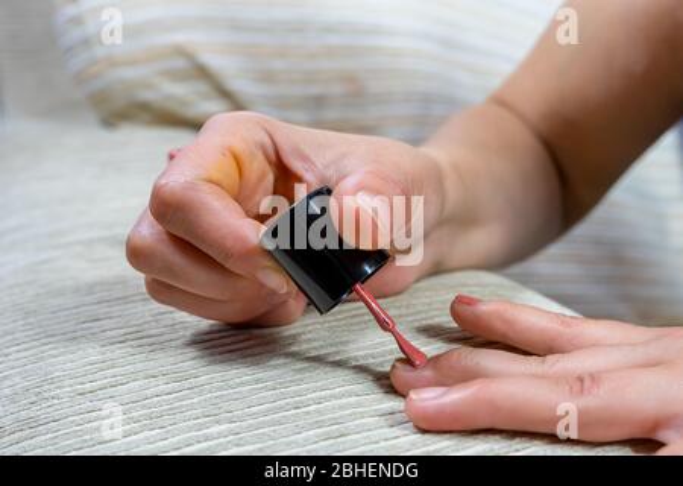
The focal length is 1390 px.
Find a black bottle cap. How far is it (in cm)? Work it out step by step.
Location: (319, 252)
Edges: (284, 213), (351, 290)
Size in pixels = √((351 − 284)² + (290 − 213)²) = 102 px
Physical size ≈ 2.5 cm
Depth = focal length × physical size ÷ size in pixels = 1390 × 2.5 ÷ 102 = 34.1 cm
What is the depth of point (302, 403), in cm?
33.2
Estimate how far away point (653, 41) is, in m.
0.43
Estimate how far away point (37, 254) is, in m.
0.43
